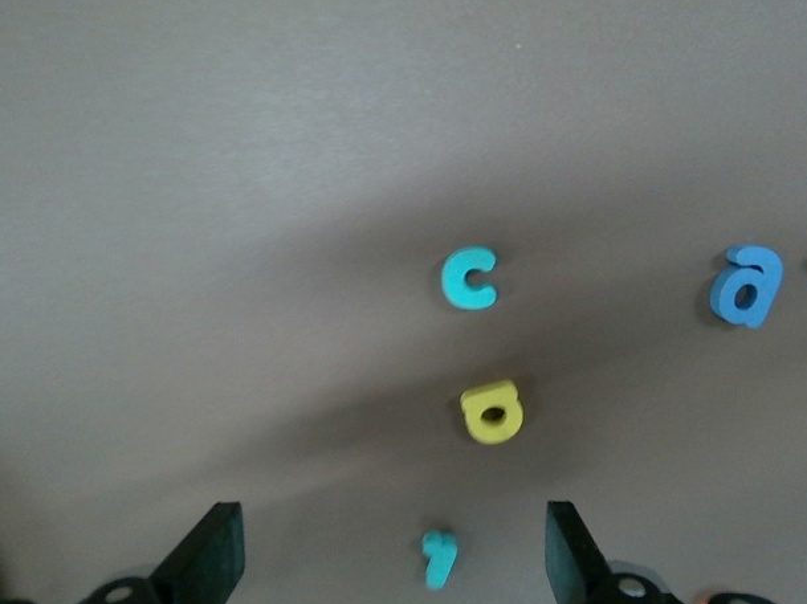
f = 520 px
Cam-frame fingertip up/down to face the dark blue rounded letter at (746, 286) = Up
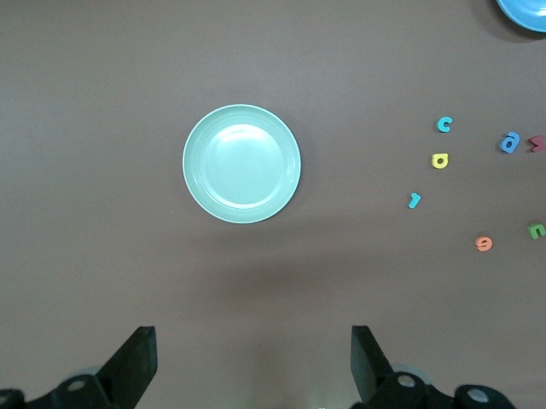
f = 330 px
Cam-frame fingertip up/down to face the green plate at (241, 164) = Up
